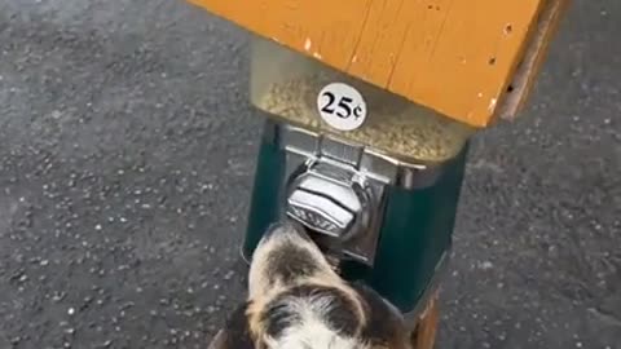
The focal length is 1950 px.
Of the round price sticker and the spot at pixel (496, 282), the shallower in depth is the round price sticker.
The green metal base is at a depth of 1.6 metres.
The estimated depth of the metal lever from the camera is 1.5 metres.
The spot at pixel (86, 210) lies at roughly 2.1 metres from the camera.
